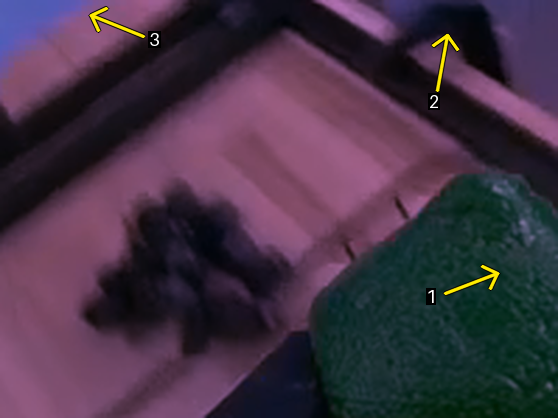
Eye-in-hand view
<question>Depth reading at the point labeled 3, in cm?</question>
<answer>71.9 cm</answer>
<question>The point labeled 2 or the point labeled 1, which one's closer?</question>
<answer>The point labeled 1</answer>
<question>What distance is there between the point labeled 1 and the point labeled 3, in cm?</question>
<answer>67.0 cm</answer>
